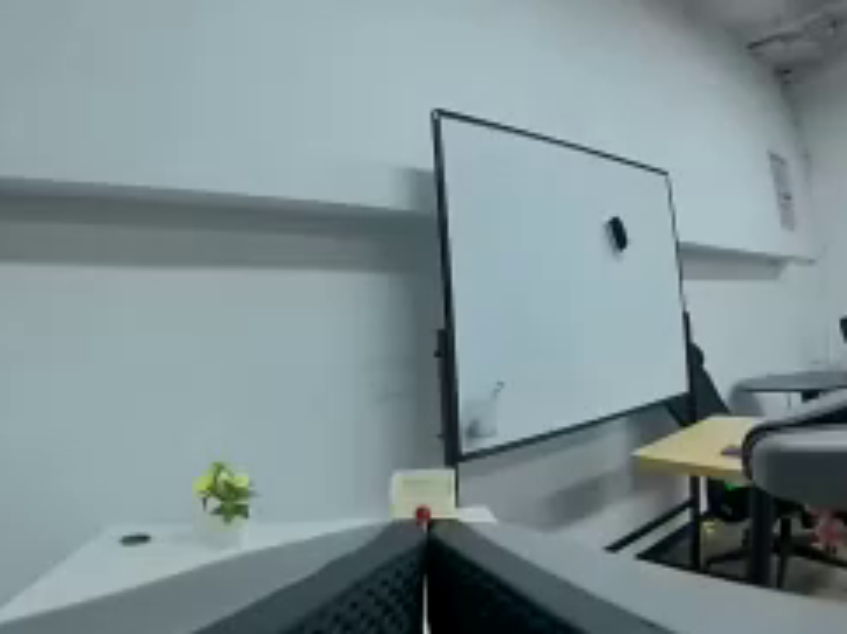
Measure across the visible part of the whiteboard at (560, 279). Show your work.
Real size ≈ 92.8 cm
Endpoints: (555, 137), (567, 434)
Size in pixels = sqrt((567 - 555)^2 + (434 - 137)^2) = 297 px
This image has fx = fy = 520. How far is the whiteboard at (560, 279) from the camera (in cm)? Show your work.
Distance from the camera = focal length * real size / size in pixels = 520 * 92.8 / 297 = 162.5 cm
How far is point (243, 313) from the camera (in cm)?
131.7
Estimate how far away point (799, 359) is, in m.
3.291
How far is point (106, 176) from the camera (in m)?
1.034
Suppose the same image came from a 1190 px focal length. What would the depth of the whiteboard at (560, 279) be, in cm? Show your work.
Distance from the camera = focal length * real size / size in pixels = 1190 * 92.8 / 297 = 371.8 cm
